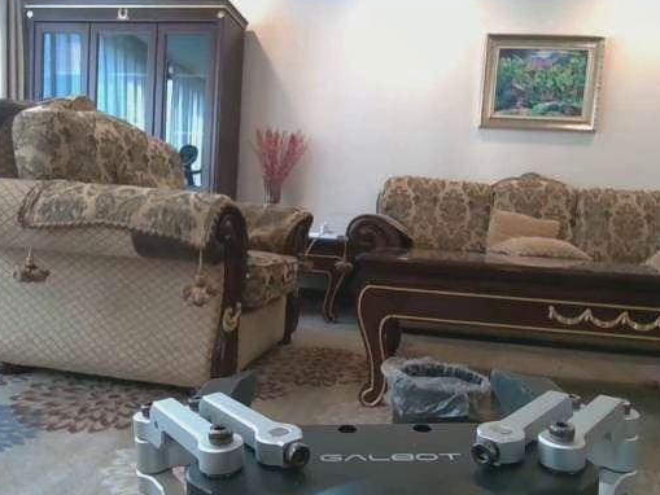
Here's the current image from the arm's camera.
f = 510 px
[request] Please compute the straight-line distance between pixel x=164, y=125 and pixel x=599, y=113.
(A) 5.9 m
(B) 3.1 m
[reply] B
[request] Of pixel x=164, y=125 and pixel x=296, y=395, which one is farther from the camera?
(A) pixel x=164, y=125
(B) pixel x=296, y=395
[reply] A
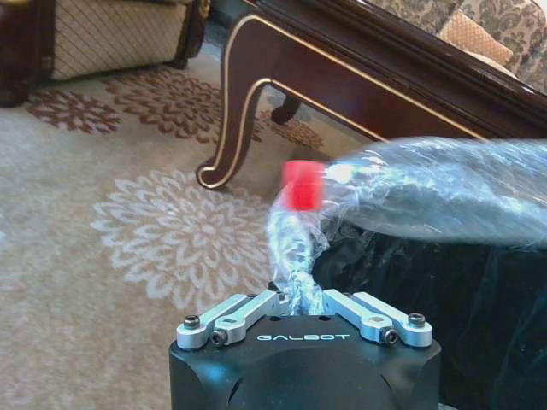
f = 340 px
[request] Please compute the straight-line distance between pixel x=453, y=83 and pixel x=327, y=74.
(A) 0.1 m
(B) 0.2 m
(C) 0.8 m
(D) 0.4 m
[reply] B
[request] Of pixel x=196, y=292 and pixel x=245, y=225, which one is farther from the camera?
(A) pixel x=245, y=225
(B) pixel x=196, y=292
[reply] A
